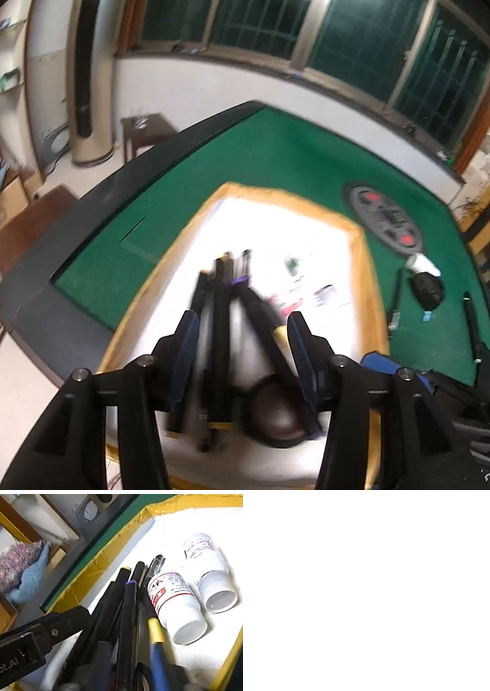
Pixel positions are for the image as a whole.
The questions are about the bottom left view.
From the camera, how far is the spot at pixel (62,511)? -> Around 177.9 cm.
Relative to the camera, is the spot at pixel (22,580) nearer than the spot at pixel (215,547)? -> no
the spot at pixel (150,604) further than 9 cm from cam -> yes
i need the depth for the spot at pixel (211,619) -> Looks like 16.0 cm.
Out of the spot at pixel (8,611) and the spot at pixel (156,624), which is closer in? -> That would be the spot at pixel (156,624).
